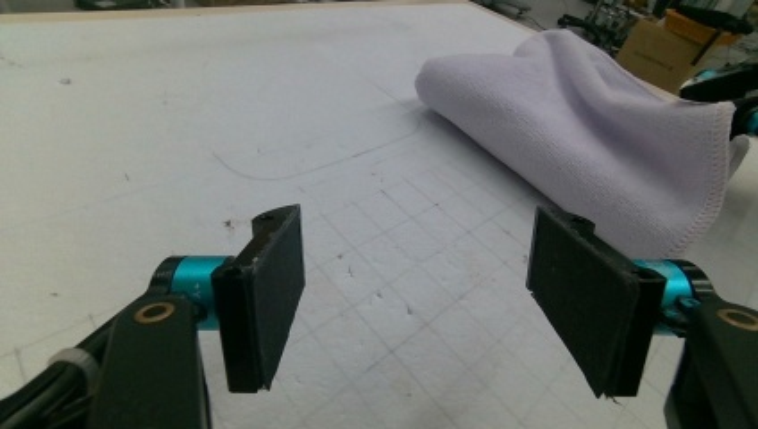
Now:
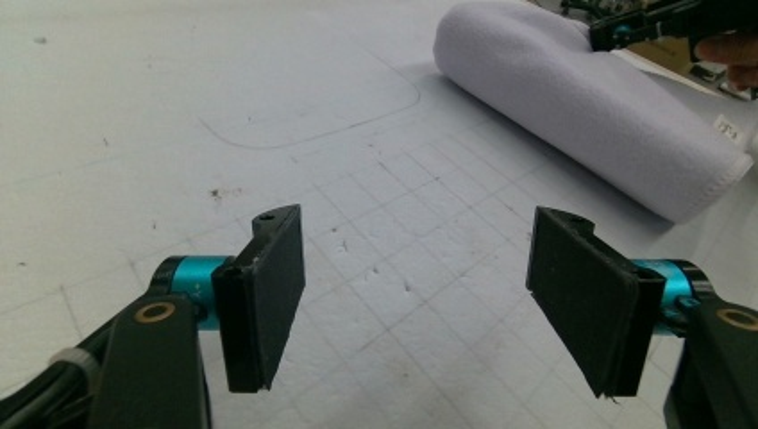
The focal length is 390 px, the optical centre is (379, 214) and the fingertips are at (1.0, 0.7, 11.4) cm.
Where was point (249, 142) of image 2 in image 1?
[259, 173]
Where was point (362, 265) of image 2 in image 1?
[366, 290]
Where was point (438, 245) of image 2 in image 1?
[438, 270]
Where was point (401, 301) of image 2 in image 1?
[404, 324]
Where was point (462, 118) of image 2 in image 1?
[459, 145]
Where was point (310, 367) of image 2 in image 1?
[319, 388]
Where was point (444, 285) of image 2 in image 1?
[444, 307]
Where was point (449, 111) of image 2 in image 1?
[447, 138]
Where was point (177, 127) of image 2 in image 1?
[192, 161]
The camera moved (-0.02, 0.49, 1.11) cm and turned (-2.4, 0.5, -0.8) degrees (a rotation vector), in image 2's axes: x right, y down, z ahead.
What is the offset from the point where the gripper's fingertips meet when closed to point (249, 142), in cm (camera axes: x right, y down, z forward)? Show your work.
In image 1: (259, 173)
Lens distortion: small
Without the rotation = (259, 173) rotated by (2.4, -0.5, 0.8) degrees = (255, 155)
Parallax in y = 155 − 142 = 13 px
Pixels from centre = 155 − 214 = -59 px
Depth = (focal length × move down − pixels from centre × move ahead) ÷ parallax = (390 × 0.49 − (-59) × 1.11) ÷ 13 = (191.1 − (-65.49)) ÷ 13 = 256.59 ÷ 13 = 19.7 cm
Right of the camera = (x − centre x) × depth ÷ focal length = (249 − 379) × 19.7 ÷ 390 = -6.6 cm
Down from the camera = (y − centre y) × depth ÷ focal length = (142 − 214) × 19.7 ÷ 390 = -3.6 cm
Offset = (right, down, depth) − fingertips = (-6.6, -3.6, 19.7) − (1.0, 0.7, 11.4) = (-7.6, -4.3, 8.3) cm
Between the fingers? no
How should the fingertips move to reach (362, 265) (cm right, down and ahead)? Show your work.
In image 1: (366, 290)
Lens distortion: small
Without the rotation = (366, 290) rotated by (2.4, -0.5, 0.8) degrees = (362, 273)
Parallax in y = 273 − 265 = 8 px, too small to triangulate
Depth ≈ 15.5 cm
Right of the camera = (x − centre x) × depth ÷ focal length = (362 − 379) × 15.5 ÷ 390 = -0.7 cm
Down from the camera = (y − centre y) × depth ÷ focal length = (265 − 214) × 15.5 ÷ 390 = 2.0 cm
Offset = (right, down, depth) − fingertips = (-0.7, 2.0, 15.5) − (1.0, 0.7, 11.4) = (-1.7, 1.3, 4.1) cm
Between the fingers? no
